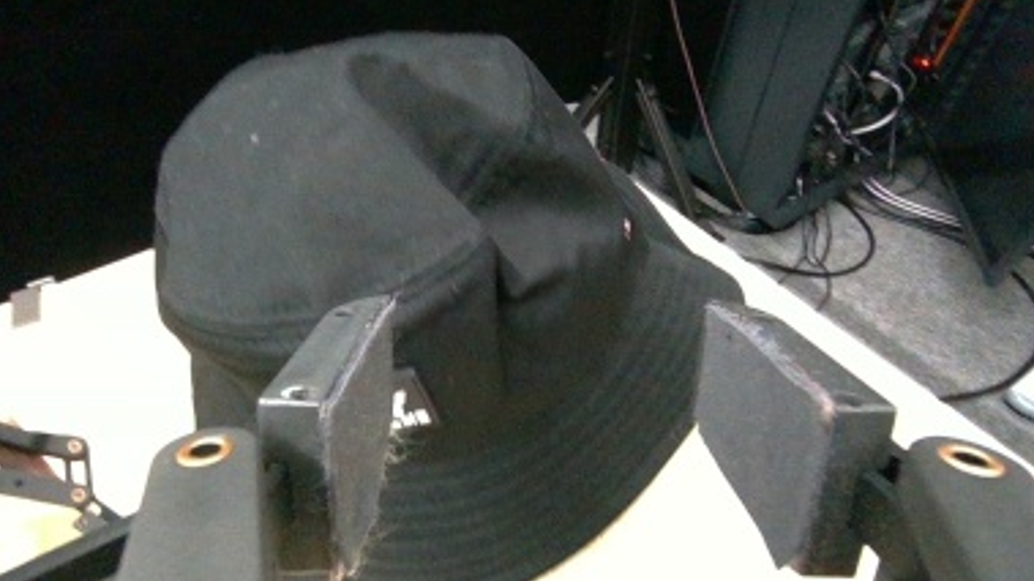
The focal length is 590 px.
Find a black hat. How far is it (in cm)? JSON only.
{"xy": [380, 167], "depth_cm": 18.6}
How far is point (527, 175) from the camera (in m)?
0.214
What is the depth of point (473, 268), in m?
0.187
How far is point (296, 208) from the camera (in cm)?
18.4
